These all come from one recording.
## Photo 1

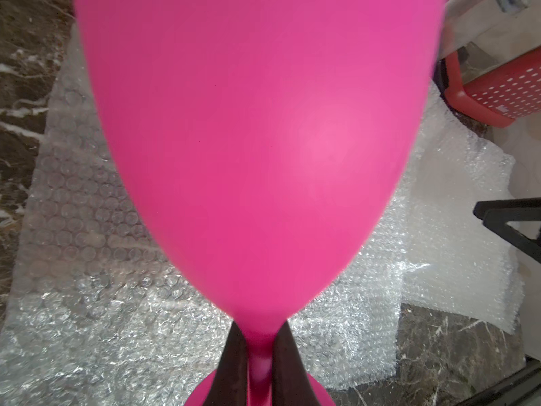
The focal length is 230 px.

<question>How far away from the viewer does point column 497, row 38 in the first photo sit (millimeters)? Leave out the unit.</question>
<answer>433</answer>
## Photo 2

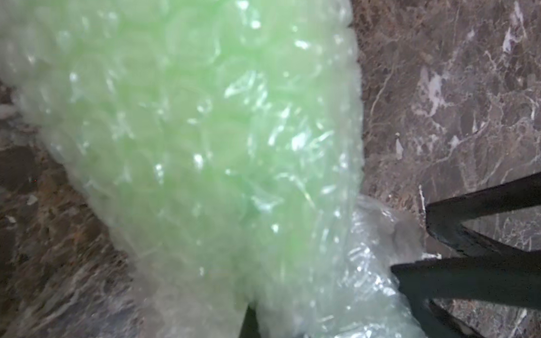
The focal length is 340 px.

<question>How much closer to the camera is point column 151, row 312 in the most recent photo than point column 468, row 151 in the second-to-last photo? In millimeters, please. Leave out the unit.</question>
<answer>289</answer>
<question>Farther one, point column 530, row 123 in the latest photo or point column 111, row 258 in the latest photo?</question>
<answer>point column 530, row 123 in the latest photo</answer>
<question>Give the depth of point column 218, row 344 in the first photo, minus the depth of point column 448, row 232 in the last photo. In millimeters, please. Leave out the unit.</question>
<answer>39</answer>
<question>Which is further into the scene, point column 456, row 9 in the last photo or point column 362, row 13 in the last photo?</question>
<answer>point column 456, row 9 in the last photo</answer>
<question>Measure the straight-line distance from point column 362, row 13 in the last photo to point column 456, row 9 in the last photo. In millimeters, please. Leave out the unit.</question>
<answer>83</answer>
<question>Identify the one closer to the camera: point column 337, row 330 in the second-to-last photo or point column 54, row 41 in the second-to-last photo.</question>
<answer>point column 54, row 41 in the second-to-last photo</answer>
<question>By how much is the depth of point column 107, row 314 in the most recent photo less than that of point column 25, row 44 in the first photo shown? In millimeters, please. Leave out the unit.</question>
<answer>34</answer>
